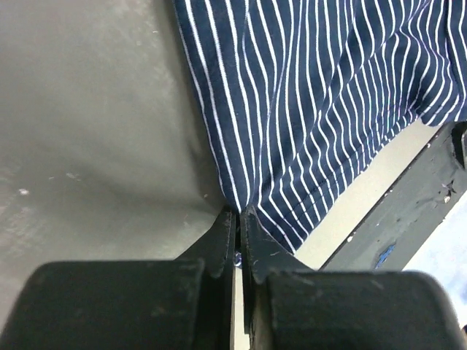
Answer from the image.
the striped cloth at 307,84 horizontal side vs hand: Right.
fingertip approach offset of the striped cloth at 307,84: 46 mm.
